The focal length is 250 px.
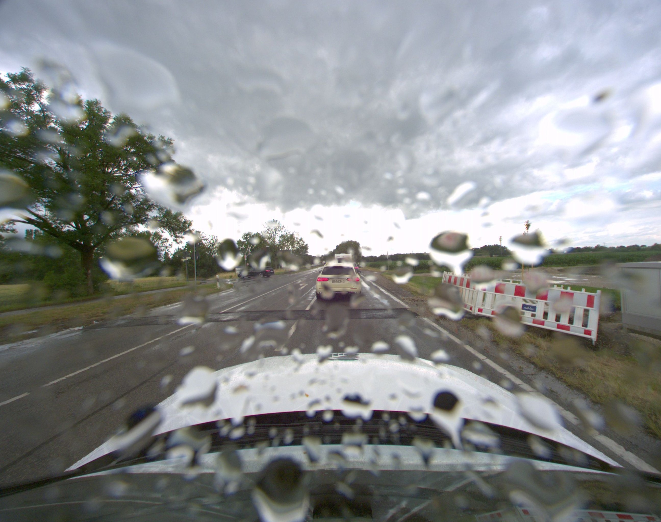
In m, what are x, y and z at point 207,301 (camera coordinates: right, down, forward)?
(-5.69, 1.84, 11.08)

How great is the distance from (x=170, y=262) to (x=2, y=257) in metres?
32.3

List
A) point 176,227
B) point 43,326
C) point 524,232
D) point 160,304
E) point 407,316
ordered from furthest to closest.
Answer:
point 176,227, point 524,232, point 160,304, point 43,326, point 407,316

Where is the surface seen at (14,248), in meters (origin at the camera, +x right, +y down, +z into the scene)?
(-70.05, -2.37, 54.07)

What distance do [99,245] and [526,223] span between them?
26.8 m

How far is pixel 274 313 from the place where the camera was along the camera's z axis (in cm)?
751

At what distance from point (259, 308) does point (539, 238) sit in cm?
1448

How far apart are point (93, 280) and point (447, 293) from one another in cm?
2184

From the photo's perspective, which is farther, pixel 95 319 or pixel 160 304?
pixel 160 304

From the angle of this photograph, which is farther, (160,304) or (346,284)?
(160,304)

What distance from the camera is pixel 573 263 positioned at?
39927 mm

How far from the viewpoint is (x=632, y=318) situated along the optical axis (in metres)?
7.63

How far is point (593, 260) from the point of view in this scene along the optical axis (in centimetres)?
4164

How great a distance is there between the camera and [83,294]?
51.1ft

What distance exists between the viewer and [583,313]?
925cm

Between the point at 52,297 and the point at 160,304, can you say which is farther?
the point at 52,297

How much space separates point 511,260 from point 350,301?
42041 millimetres

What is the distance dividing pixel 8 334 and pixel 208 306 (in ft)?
16.4

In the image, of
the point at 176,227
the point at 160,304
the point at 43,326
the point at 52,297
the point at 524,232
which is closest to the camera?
the point at 43,326

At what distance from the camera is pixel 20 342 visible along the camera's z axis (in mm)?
5783

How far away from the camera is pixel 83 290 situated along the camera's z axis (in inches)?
628

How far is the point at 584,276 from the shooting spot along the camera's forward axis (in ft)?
67.0

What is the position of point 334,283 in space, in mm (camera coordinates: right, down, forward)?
(-14, 877, 9271)
